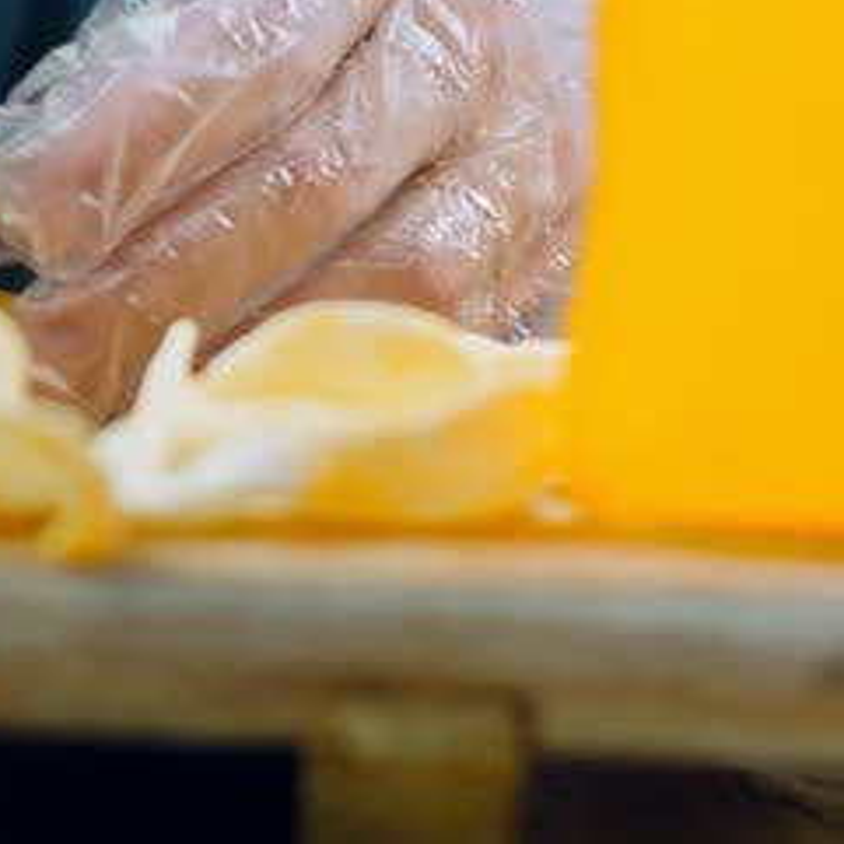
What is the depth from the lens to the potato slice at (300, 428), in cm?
82.0
